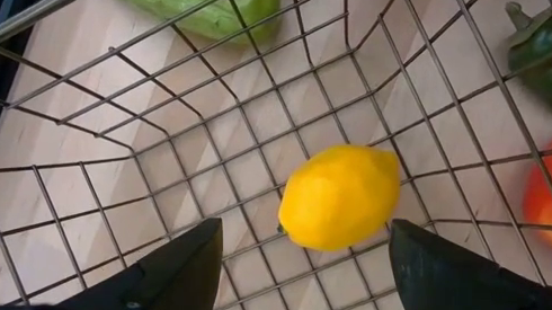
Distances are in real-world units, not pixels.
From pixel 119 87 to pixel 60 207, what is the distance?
0.10 metres

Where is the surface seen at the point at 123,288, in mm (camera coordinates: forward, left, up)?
(62, 26, -23)

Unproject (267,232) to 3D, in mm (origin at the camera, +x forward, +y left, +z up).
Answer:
(238, 6, -51)

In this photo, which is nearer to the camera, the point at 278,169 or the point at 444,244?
the point at 444,244

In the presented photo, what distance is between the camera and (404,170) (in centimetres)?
22.7

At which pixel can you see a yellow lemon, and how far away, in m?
(340, 198), 0.181 m

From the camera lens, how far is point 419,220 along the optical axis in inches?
8.86

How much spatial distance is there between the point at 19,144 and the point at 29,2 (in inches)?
4.11

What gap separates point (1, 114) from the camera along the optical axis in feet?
0.89

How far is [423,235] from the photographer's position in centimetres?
9.3

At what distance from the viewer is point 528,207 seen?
0.639ft

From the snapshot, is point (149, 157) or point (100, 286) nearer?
point (100, 286)

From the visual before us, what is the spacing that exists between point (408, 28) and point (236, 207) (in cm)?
16.0

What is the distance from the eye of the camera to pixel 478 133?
0.732 feet

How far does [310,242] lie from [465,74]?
0.14 metres

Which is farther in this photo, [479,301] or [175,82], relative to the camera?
[175,82]

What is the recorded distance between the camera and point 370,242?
22.8 centimetres

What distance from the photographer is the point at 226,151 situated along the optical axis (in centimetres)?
24.6
